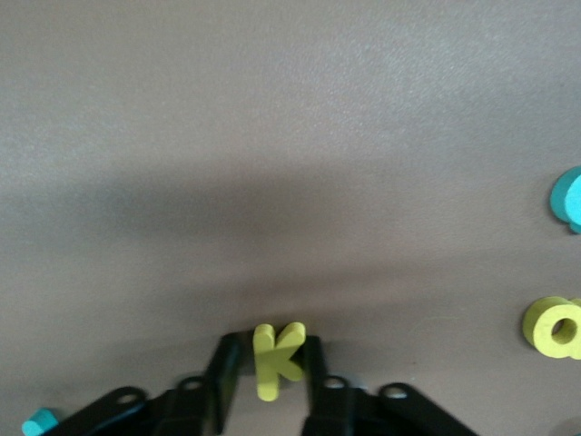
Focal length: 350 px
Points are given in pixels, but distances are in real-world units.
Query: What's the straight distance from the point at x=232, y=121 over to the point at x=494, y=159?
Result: 10.2 cm
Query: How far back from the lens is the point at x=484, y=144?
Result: 13.4 cm
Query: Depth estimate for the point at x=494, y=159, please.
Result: 13.5 cm
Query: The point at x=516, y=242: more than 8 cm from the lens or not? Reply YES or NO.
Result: YES
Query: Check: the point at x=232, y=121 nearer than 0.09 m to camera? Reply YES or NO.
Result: NO
